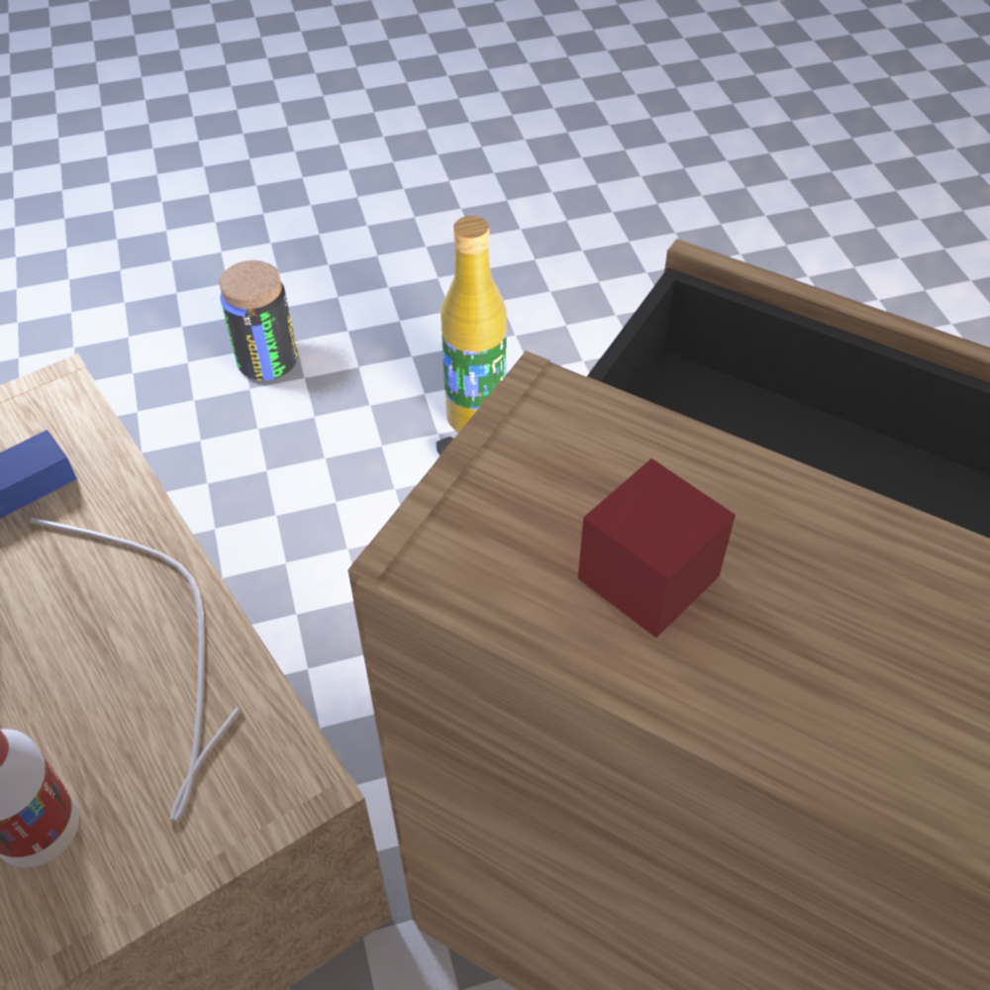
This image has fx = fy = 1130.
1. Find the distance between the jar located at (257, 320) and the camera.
Around 109.1 cm
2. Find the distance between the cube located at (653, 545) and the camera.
Around 43.1 cm
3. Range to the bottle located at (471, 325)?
Around 100.0 cm
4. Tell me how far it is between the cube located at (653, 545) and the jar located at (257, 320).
Around 74.4 cm
